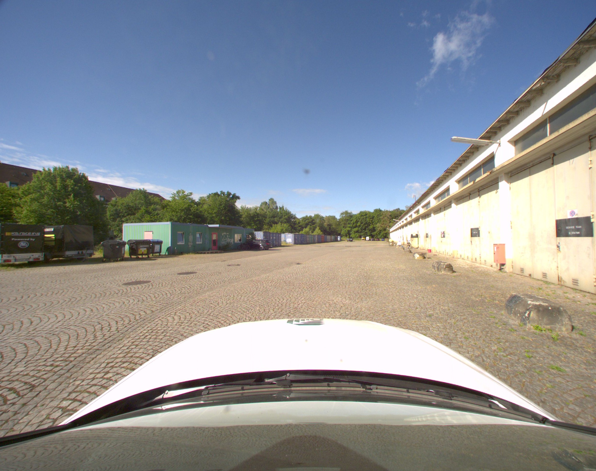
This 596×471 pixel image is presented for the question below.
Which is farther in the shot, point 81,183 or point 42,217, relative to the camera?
point 81,183

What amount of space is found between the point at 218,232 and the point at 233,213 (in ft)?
126

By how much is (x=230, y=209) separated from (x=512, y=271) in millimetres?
59922

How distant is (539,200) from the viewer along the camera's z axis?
676 centimetres

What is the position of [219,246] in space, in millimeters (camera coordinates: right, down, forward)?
(-9973, 1474, 26906)

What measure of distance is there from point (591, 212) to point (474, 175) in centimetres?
725

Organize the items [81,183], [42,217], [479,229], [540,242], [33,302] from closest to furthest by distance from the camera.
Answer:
[33,302] → [540,242] → [479,229] → [42,217] → [81,183]

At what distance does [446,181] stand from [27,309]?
20103 millimetres

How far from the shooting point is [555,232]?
6.19m

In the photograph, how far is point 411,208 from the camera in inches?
1215

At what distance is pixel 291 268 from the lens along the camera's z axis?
1234cm

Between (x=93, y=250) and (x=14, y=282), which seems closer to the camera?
(x=14, y=282)

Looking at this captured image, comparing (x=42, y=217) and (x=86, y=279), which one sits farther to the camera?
(x=42, y=217)

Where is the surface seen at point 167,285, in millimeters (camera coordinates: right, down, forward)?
(-4551, 1726, 7564)

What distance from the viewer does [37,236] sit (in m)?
12.7

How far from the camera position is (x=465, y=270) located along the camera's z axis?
9271 mm

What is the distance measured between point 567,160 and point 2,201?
196ft

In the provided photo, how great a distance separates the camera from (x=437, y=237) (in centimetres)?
1885

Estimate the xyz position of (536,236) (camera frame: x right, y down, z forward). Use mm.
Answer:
(7292, 60, 6947)

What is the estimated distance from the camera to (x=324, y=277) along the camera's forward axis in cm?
862

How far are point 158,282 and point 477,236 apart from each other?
1446 centimetres

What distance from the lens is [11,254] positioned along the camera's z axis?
1175 cm

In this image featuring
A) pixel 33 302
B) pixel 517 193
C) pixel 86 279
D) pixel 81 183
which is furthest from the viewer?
pixel 81 183
